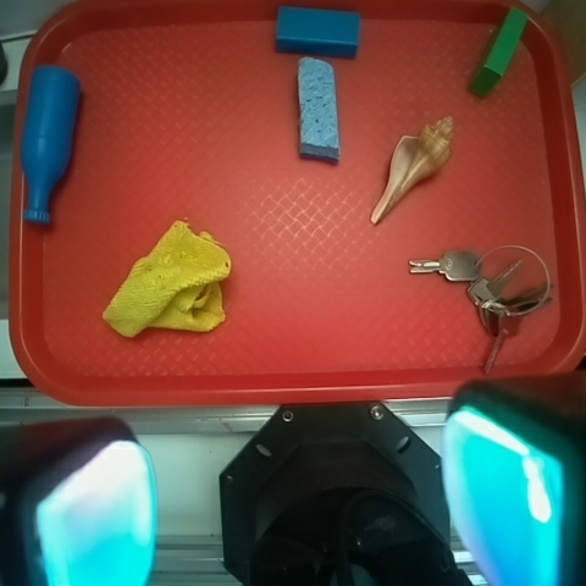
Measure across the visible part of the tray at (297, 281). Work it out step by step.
Actual size ≈ 37.7 cm
Edge pixels: (11, 203), (585, 203)
Apparent size = 585 - 11 = 574 px
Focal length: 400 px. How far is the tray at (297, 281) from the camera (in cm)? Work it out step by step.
Distance = focal length × actual size / apparent size = 400 × 37.7 / 574 = 26.3 cm
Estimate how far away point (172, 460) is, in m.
0.26
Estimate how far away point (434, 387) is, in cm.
24.9
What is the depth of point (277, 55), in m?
0.27
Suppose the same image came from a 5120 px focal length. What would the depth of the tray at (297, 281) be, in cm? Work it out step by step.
Distance = focal length × actual size / apparent size = 5120 × 37.7 / 574 = 336.3 cm
